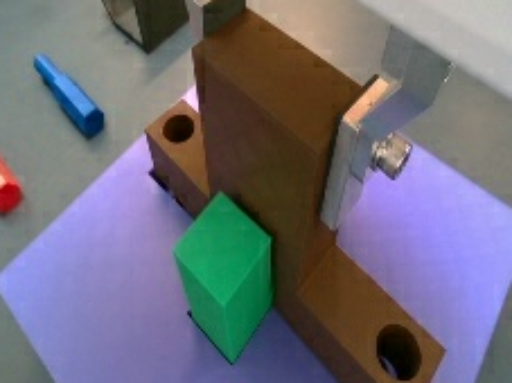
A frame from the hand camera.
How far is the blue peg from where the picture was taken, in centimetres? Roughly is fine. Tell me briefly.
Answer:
It's about 32 cm away.
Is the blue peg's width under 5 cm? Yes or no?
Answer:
Yes
